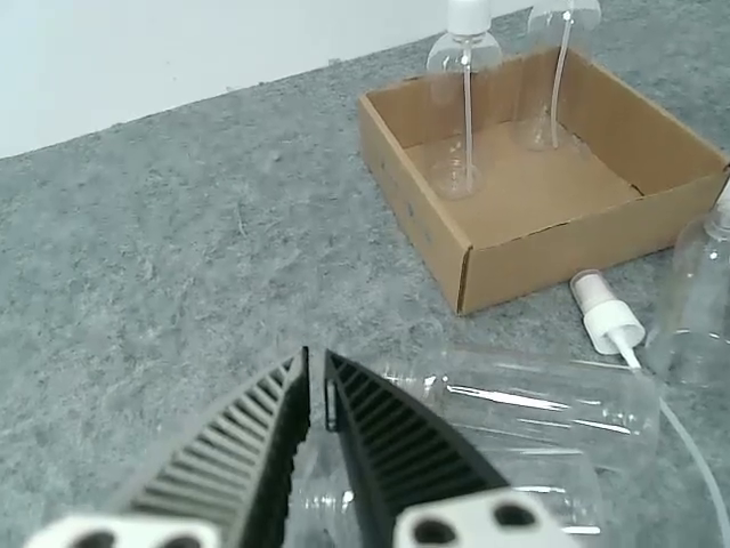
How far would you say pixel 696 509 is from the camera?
0.789 feet

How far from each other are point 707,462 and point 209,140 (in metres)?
0.47

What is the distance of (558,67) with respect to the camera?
39.9 cm

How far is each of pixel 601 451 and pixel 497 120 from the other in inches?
11.55

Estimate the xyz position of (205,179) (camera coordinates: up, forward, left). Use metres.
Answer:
(0.090, 0.469, 0.143)

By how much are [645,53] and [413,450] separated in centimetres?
55.6

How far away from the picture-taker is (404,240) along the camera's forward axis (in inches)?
15.30

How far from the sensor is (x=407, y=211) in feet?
1.20

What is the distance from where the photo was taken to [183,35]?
1.715ft

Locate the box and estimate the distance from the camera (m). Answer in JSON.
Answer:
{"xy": [569, 246], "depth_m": 0.305}

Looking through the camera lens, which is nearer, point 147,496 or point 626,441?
point 147,496

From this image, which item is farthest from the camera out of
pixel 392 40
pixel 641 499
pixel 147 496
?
pixel 392 40

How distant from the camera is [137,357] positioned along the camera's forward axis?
1.143 feet

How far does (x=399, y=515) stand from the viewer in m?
0.08

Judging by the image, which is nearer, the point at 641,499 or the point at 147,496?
the point at 147,496

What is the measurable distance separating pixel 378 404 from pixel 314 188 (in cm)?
35.3

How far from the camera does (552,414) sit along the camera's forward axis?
27.9 centimetres

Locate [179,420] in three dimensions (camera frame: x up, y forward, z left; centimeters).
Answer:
(-8.6, 31.3, 11.1)
